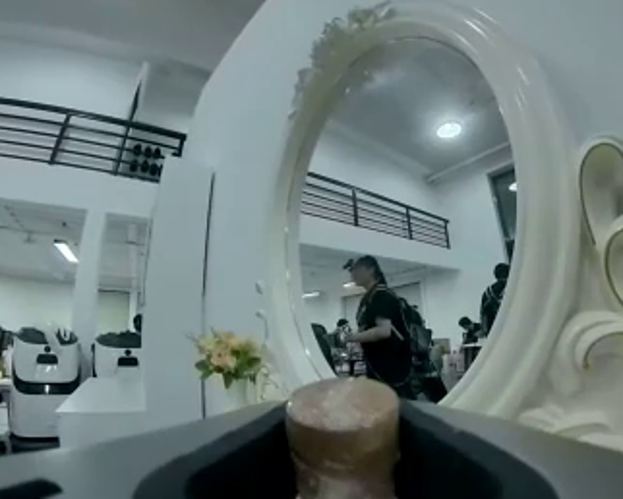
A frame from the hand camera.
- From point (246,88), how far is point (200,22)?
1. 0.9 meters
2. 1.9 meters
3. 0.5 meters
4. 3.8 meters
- 4
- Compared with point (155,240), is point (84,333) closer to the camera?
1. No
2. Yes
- 1
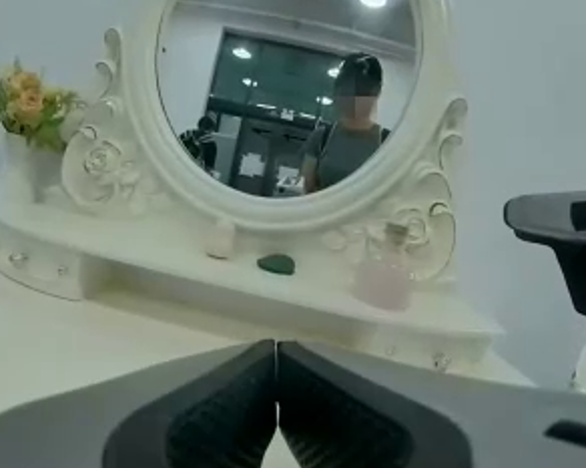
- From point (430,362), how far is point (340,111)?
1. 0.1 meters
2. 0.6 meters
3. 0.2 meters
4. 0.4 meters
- 4
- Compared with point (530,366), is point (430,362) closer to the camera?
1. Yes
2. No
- 1
